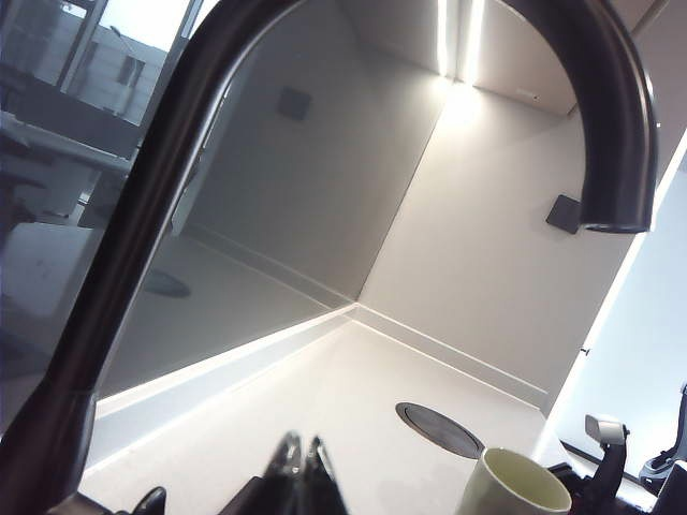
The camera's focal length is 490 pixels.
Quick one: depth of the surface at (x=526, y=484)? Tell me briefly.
It's 50cm away.
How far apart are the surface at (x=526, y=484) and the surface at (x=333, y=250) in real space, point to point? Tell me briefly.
Close to 56cm.
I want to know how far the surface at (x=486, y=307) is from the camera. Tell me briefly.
Approximately 136cm.
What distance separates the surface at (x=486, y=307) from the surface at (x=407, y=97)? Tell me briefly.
Approximately 64cm.
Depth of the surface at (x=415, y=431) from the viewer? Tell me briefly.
It's 79cm away.
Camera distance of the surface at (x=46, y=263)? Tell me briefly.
It's 29cm away.
